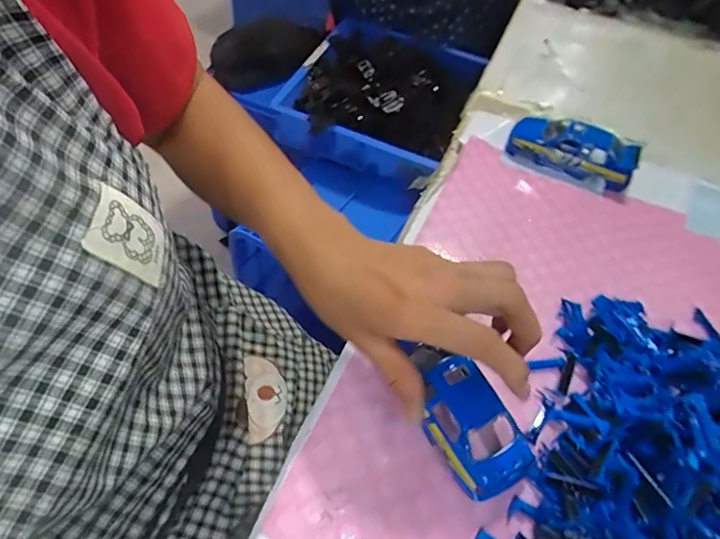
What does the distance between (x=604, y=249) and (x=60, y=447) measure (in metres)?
0.435

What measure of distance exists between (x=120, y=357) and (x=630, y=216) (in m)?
0.451

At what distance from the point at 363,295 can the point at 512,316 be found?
0.082 m

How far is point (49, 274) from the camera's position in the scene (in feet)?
0.668

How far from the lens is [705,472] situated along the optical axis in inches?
11.80

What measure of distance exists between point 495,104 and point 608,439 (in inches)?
16.02

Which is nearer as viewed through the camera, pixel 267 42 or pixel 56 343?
pixel 56 343

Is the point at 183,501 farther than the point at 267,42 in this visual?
No

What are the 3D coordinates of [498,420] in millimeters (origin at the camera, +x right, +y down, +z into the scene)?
(93, 102, 321)

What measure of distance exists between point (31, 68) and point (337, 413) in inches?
9.97

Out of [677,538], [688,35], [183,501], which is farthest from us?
[688,35]

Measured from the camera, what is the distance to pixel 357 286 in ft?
0.891

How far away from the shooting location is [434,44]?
1095mm

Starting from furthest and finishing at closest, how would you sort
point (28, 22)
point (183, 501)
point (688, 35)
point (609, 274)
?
point (688, 35) > point (609, 274) > point (183, 501) > point (28, 22)

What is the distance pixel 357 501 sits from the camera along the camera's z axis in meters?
0.292

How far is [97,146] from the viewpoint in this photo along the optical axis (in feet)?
0.764

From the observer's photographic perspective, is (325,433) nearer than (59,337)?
No

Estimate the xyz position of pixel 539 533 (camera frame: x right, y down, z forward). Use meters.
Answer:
(0.109, 0.160, 0.290)

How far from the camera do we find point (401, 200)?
864mm

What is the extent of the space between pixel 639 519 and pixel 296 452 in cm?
20.9

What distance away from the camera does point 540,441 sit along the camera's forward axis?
1.050 ft

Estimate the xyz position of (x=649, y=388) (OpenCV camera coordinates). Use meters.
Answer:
(0.198, 0.082, 0.326)

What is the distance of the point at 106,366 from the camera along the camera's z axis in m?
0.235
